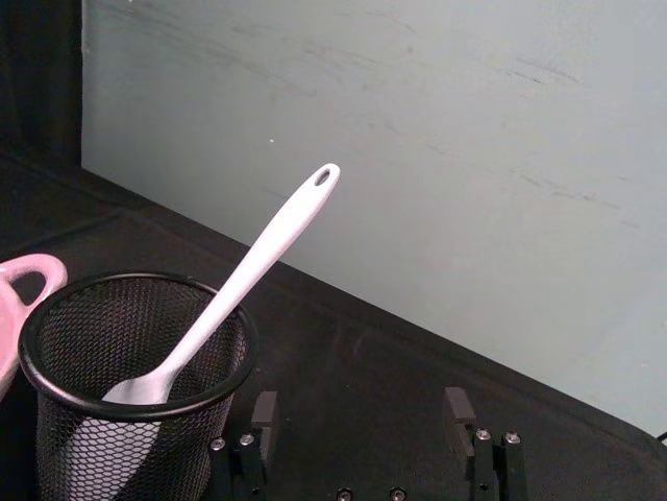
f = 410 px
Of the two, the point at [386, 413] and the point at [551, 181], which is closest to the camera?
point at [386, 413]

Does the point at [397, 129] fall at a range of less than 200cm from the camera? (Y/N)
Y.

Where along the depth axis is the point at [421, 101], counting from the camera, in cm? Leave out the unit.
64.1

